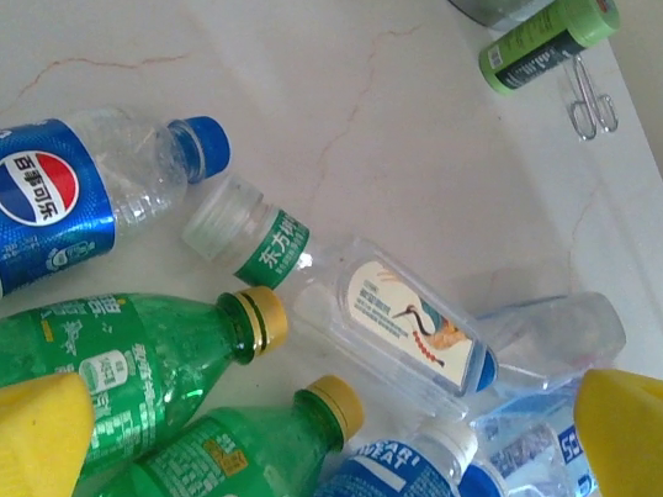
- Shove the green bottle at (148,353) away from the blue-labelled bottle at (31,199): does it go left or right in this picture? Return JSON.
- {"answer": "right"}
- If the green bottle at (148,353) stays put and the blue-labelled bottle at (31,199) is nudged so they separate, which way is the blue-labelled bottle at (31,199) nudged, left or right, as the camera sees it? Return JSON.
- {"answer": "left"}
